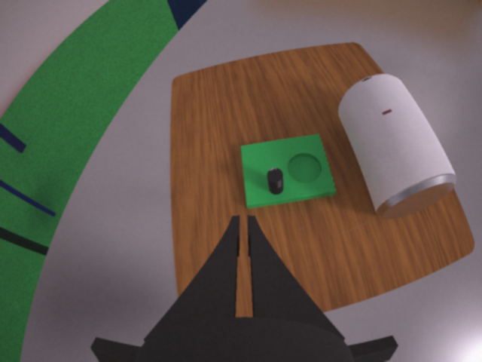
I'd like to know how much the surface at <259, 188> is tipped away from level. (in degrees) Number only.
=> 0
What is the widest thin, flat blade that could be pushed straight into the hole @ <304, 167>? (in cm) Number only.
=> 3
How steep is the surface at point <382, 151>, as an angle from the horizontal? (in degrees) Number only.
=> 51
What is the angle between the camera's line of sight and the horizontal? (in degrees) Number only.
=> 61
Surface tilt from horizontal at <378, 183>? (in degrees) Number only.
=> 75
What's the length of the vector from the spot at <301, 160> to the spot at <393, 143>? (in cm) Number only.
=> 10
